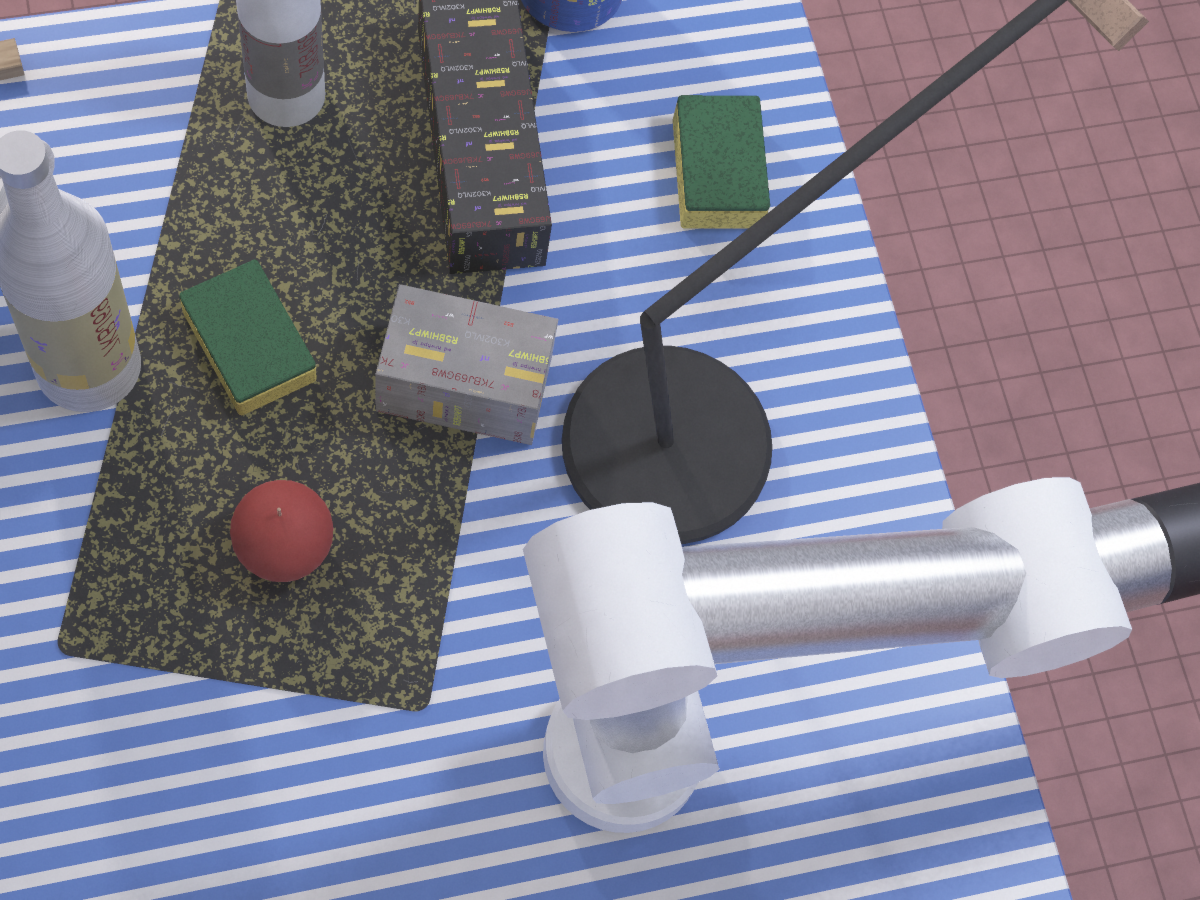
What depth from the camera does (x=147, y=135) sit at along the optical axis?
1.56 m

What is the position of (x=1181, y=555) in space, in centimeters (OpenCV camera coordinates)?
(33.3, 6.0, 117.3)

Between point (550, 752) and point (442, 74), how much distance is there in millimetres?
514

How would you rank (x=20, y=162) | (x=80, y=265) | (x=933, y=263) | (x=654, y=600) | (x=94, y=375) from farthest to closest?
(x=933, y=263), (x=94, y=375), (x=80, y=265), (x=20, y=162), (x=654, y=600)

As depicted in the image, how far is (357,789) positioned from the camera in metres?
1.39

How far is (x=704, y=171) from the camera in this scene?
61.42 inches

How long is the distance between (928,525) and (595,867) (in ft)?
1.16

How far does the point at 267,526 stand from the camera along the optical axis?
1387 mm

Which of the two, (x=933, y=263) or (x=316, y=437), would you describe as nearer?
(x=316, y=437)

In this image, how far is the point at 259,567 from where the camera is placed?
139.7cm

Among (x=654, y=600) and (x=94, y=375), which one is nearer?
(x=654, y=600)

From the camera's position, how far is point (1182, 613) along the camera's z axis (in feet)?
7.62

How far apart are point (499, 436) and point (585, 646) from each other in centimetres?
46.6

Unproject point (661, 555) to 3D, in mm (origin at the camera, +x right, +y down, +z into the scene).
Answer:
(32, 55, 1065)

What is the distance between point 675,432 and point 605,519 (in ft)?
1.44

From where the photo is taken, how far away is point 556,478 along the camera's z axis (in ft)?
4.89

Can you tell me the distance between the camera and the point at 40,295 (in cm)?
130.2
